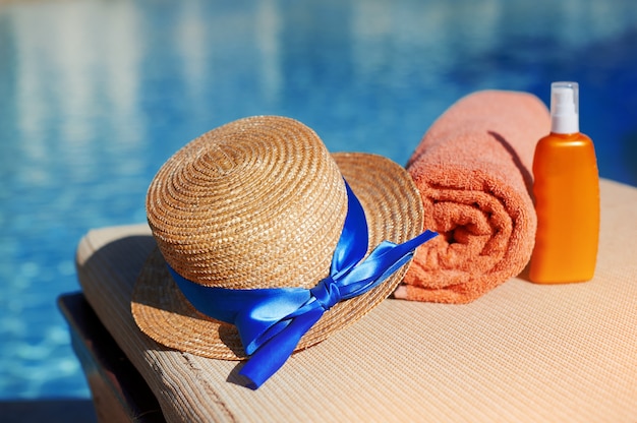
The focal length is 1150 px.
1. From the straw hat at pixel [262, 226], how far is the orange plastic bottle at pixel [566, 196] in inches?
12.3 inches.
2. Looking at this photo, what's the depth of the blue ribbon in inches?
42.5 inches.
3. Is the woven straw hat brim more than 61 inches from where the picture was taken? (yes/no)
No.
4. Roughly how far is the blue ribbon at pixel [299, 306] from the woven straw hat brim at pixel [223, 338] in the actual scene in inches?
3.2 inches.
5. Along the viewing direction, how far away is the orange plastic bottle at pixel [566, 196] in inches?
45.1 inches.
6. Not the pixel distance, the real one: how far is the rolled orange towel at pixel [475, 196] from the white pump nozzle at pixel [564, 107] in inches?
4.8 inches.
